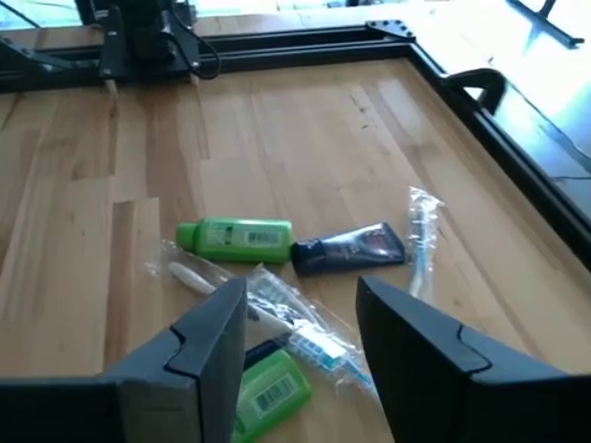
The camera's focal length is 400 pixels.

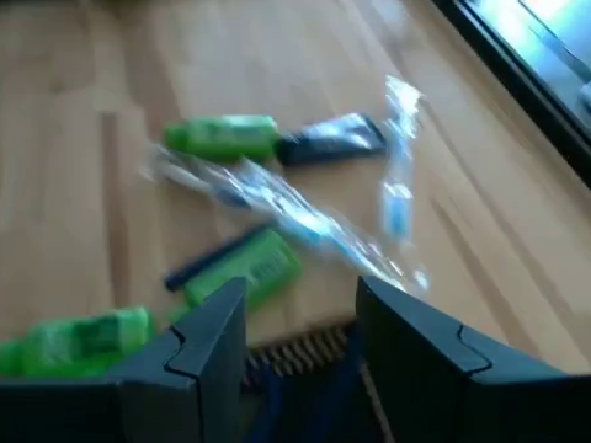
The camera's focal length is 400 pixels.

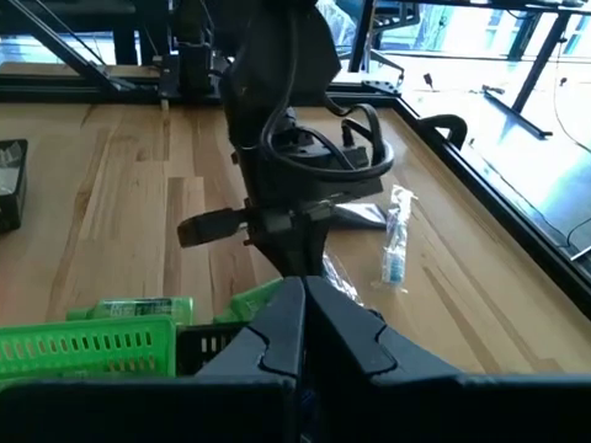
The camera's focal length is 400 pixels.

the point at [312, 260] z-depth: 13.6 in
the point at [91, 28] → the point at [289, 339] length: 40.9 in
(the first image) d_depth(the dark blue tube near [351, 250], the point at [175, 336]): 10.4 in
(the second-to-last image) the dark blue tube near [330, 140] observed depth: 13.6 in
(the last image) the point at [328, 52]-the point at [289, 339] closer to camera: the point at [289, 339]
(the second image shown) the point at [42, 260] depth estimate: 11.5 in
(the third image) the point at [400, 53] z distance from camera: 140.9 in
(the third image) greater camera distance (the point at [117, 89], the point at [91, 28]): the point at [91, 28]
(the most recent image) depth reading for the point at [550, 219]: 80.7 in
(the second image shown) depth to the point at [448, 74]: 16.7 in
